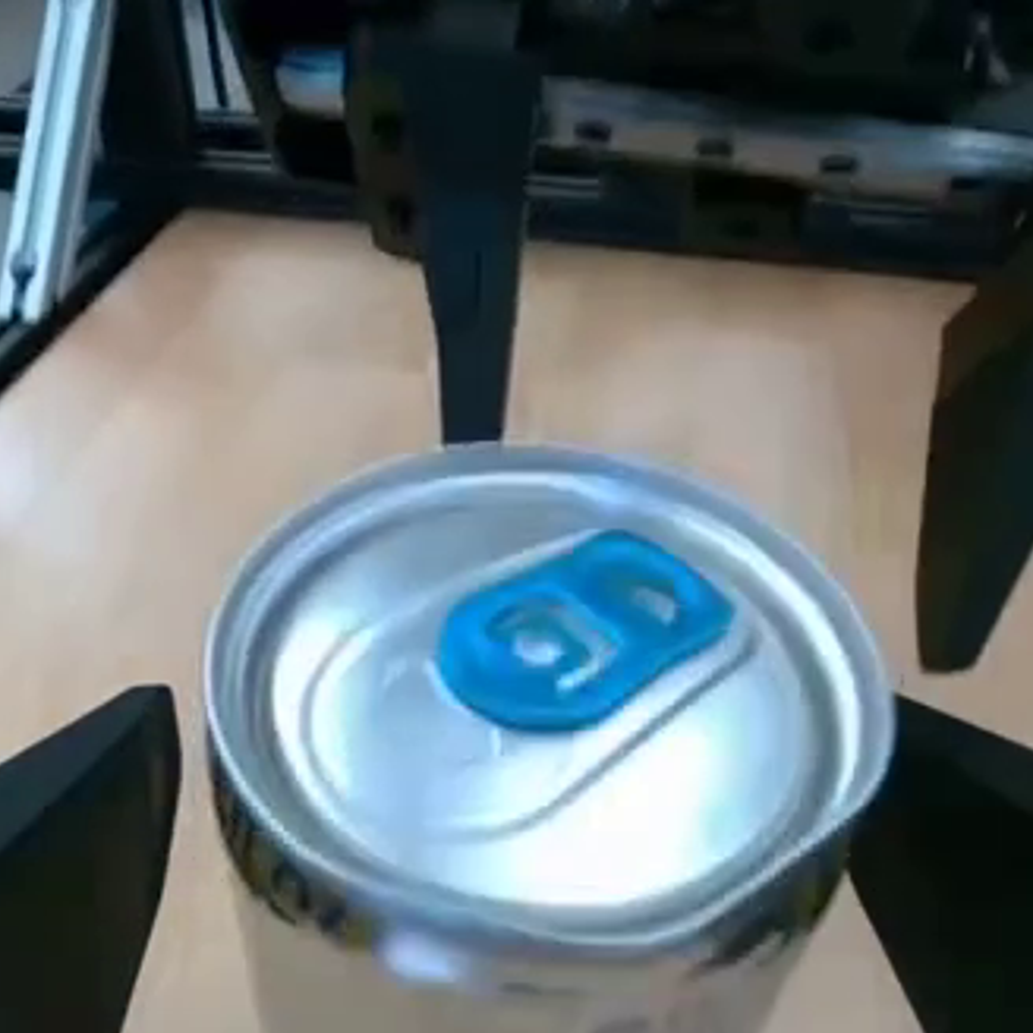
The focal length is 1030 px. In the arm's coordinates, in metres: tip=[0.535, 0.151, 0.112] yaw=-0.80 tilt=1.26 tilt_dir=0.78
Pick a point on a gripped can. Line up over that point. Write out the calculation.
Gripped can: pixel (555, 697)
Going straight down, the gripper lands at: (495, 740)
Error right in the picture ~ 0.002 m
Error up in the picture ~ -0.019 m (as if seen from straight overhead; perspective puts the point's pixel above the landing spot)
Picture right, in the arm's axes = (cos(yaw), sin(yaw)) = (cos(-0.80), sin(-0.80)) = (0.697, -0.717)
Picture up, in the arm's axes = (-sin(yaw), cos(yaw)) = (0.717, 0.697)
Move = error right * picture right + error up * picture up = 0.002 * (0.697, -0.717) + (-0.019) * (0.717, 0.697) = (-0.012, -0.015) m
New position = tip + move = (0.535, 0.151) + (-0.012, -0.015) = (0.523, 0.136) m
Distance to move = sqrt((-0.012)**2 + (-0.015)**2) = 0.019 m
Already lined up (within 0.02 m)? 0.019 < 0.02, so yes
